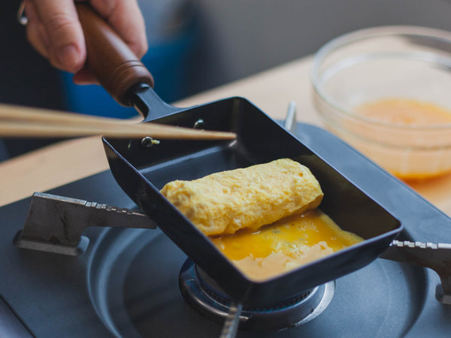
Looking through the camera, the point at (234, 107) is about 23.9 in away.
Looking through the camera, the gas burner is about 20.5 in away.
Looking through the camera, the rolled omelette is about 20.9 in away.
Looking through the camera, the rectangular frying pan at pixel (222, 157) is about 24.3 in away.
